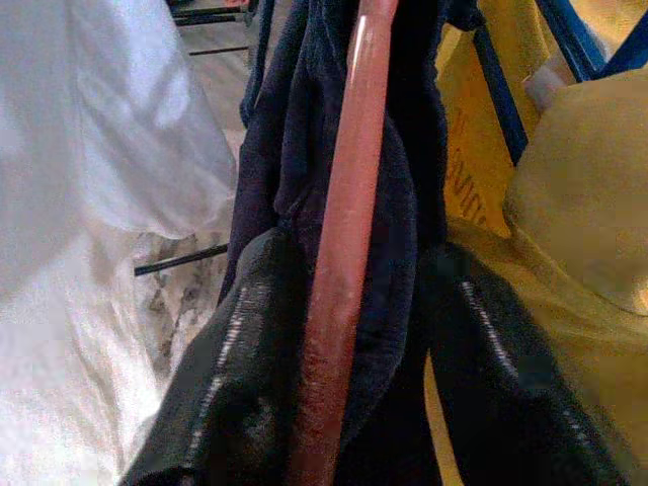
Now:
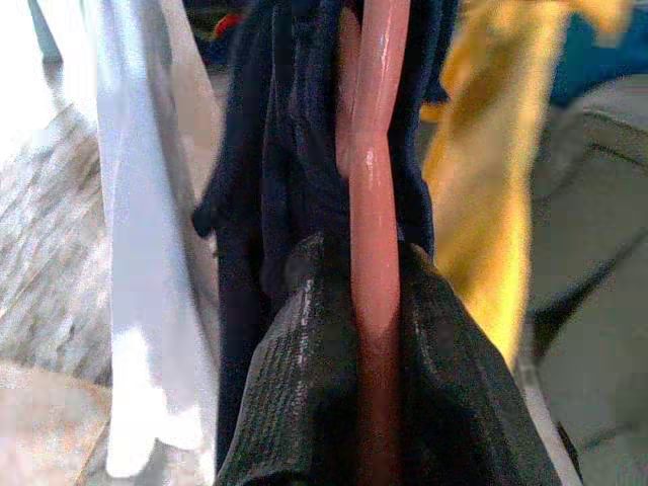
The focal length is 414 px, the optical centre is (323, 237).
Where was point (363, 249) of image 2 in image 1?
moved
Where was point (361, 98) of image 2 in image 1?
moved
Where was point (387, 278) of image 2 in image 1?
moved
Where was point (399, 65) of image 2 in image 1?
moved
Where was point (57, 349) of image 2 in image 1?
out of view
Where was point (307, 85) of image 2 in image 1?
moved
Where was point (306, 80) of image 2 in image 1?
moved
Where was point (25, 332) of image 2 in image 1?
out of view
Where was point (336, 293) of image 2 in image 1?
on the gripper
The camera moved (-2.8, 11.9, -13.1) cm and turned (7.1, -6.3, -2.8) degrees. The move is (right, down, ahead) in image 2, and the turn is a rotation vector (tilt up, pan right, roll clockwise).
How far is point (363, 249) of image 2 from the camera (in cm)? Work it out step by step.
Match in image 1: it moved, so can't triangulate
Depth ≈ 6.9 cm
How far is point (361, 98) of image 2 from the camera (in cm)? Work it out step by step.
Match in image 1: it moved, so can't triangulate
Depth ≈ 7.5 cm
